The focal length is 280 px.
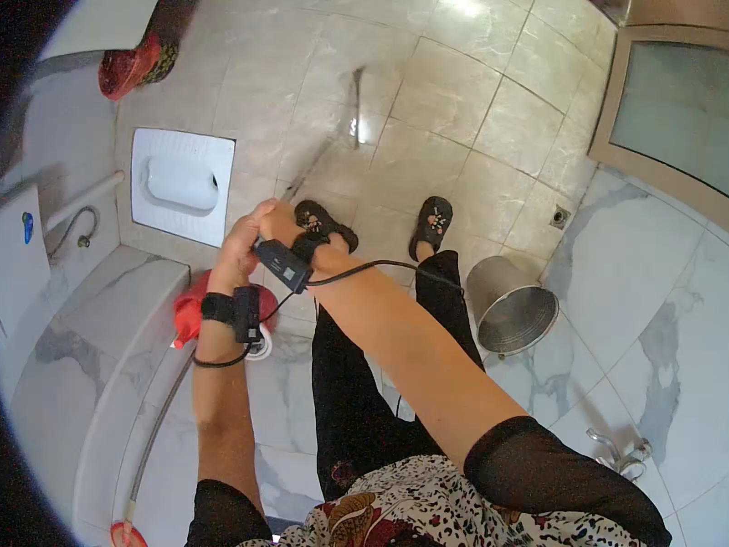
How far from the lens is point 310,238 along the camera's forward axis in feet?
1.135

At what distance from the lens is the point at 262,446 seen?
0.785 metres

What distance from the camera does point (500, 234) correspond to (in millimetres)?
990

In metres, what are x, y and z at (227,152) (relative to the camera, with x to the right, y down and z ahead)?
(-0.492, -0.410, 0.830)

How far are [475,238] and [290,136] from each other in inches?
29.82

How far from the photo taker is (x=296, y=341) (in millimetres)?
1228

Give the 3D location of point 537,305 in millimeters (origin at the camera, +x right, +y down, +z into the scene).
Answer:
(636, 122, 898)

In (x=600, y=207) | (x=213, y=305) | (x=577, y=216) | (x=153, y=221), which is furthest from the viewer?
(x=153, y=221)

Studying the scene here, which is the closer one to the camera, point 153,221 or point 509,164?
point 509,164

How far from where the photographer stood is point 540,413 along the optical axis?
0.851m

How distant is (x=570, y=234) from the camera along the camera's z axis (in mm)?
917

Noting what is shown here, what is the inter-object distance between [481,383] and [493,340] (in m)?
0.870

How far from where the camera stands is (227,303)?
0.330 metres

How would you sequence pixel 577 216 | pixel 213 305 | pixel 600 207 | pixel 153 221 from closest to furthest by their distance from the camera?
pixel 213 305, pixel 600 207, pixel 577 216, pixel 153 221

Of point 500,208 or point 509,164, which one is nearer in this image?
point 509,164

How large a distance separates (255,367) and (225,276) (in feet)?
2.872

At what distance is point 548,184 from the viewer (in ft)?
2.807

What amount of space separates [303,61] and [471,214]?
78.6 cm

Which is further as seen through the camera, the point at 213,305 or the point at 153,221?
the point at 153,221

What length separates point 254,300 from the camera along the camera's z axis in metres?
0.330

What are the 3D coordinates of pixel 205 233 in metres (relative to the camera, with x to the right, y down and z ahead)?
(-0.650, -0.155, 1.002)

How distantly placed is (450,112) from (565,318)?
0.856m

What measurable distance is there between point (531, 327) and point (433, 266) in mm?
525
